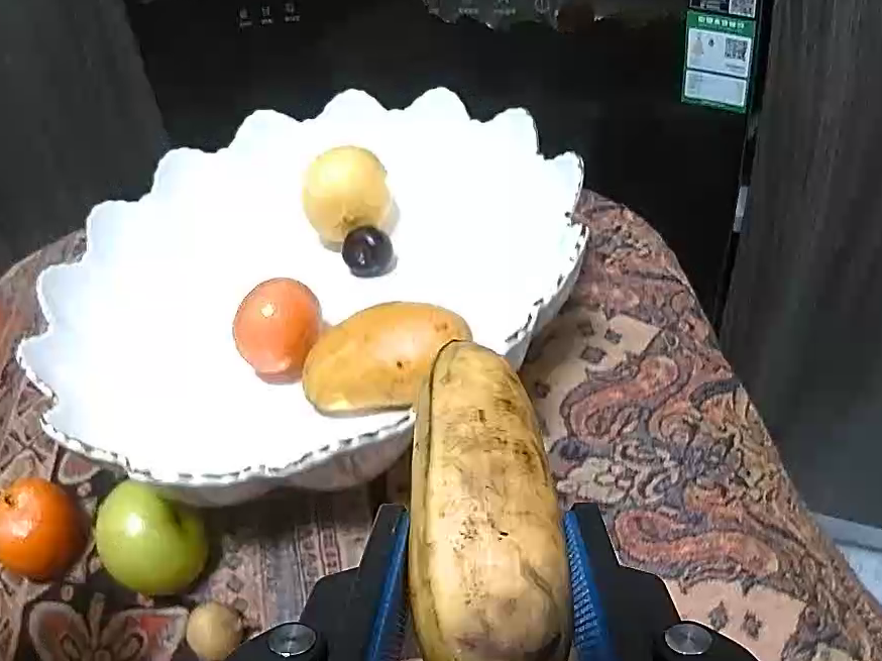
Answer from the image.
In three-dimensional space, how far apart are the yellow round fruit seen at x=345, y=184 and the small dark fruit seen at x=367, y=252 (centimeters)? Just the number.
4.2
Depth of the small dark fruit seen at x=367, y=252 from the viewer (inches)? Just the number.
12.8
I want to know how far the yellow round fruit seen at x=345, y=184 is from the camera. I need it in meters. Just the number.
0.327
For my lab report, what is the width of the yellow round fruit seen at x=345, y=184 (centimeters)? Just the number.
5.0
